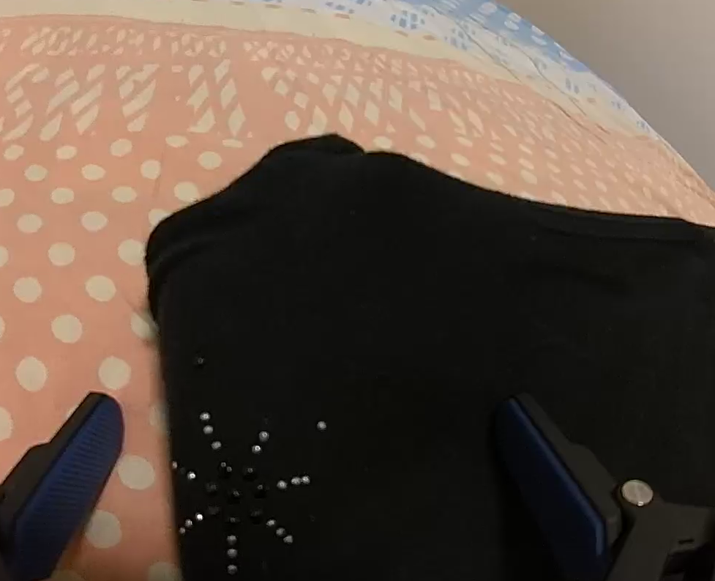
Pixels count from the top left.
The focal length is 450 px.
What depth does the camera see the surface at <152, 554> at, in cm? Reply in plain English. Around 8.2 centimeters.
So how far away from us is the surface at <81, 483> in this picture, in cm? Reply in plain English. It's roughly 7.6 centimeters from the lens.
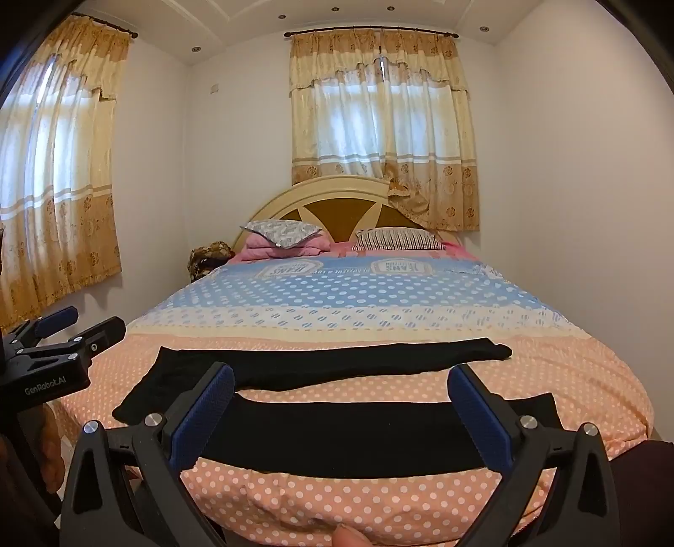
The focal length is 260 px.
What depth does the camera see the surface at <298, 435> at, in cm? Reply in plain English. Around 34.0 centimeters.
So how far away from us is the surface at <423, 195> in this picture, in cm? Reply in plain English. It's roughly 183.8 centimeters from the lens.
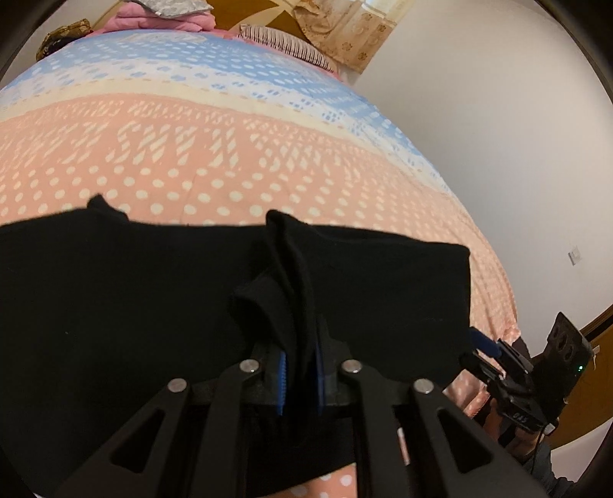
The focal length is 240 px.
What depth does the camera see the surface at <238, 203> at, in cm? Reply in plain English. Around 16.6 centimeters.
So how far away from us is the surface at <288, 100> in this picture, in cm? Reply in plain English. It's roughly 36.4 centimeters from the lens.
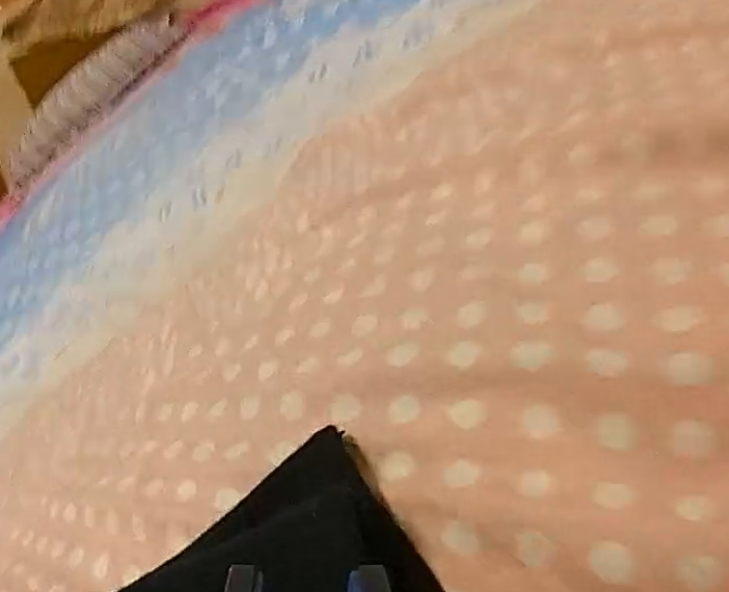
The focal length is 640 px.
What depth does the camera see the surface at <59, 275> at, in cm? Reply in plain English. Around 63.0 centimeters.
So how far away from us is the surface at <637, 493> in this picture, in cm? Reply in plain English. It's roughly 13.4 centimeters from the lens.
